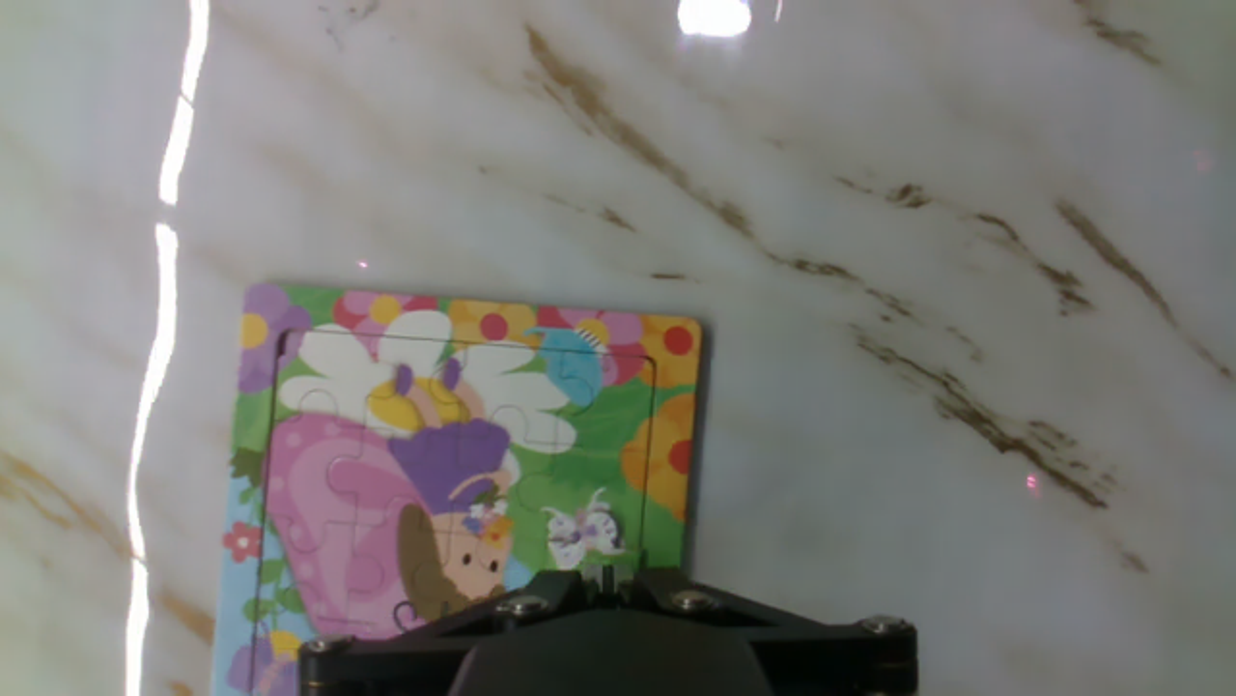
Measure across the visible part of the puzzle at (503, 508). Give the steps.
Actual size ~ 14.5 cm
Edges: (231, 487), (682, 523)
Apparent size = sqrt((682 - 231)**2 + (523 - 487)**2) = 452 px
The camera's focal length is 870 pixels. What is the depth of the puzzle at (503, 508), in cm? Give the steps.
Distance from the camera = focal length * actual size / apparent size = 870 * 14.5 / 452 = 27.9 cm
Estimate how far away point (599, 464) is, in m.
0.271
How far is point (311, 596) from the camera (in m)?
0.281
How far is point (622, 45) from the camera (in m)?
0.275
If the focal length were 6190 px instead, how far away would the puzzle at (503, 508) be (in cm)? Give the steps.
Distance from the camera = focal length * actual size / apparent size = 6190 * 14.5 / 452 = 198.6 cm
